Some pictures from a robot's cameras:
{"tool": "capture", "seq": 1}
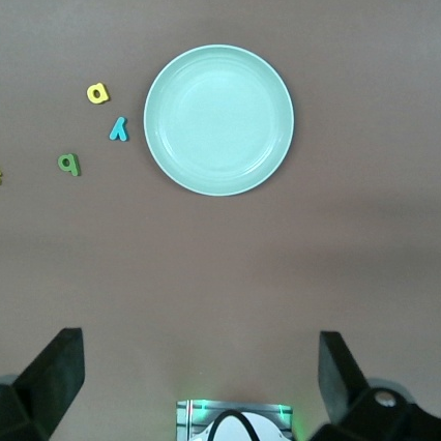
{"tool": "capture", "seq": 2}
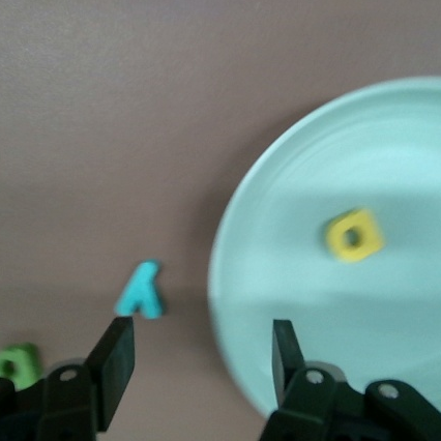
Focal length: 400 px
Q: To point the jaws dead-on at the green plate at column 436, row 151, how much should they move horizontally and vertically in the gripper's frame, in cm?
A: 11.7cm to the right and 7.6cm up to line up with the green plate at column 436, row 151.
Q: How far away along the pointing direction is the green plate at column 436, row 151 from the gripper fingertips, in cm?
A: 5.0cm from the fingertips.
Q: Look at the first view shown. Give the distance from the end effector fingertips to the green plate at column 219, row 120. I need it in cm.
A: Around 42.1cm, I'd say.
